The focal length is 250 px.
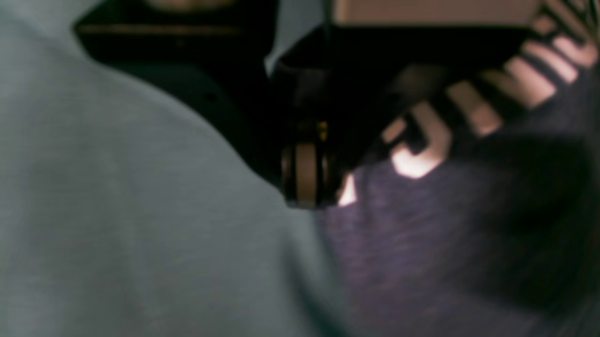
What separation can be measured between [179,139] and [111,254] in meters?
0.050

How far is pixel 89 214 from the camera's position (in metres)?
0.095

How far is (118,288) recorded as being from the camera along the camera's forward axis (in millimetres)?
95

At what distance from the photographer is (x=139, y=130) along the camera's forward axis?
0.104 meters

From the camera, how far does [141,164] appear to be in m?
0.102

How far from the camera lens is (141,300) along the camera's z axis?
0.316 feet

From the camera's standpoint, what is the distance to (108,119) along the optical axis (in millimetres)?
101

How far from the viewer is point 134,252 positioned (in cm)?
9.7

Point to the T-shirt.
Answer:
(445, 244)

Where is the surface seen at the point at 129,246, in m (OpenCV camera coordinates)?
(-0.065, 0.030, 0.097)

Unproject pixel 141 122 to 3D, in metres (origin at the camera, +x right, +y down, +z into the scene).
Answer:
(-0.065, -0.019, 0.104)

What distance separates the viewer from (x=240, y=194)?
110 millimetres

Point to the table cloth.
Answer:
(117, 210)
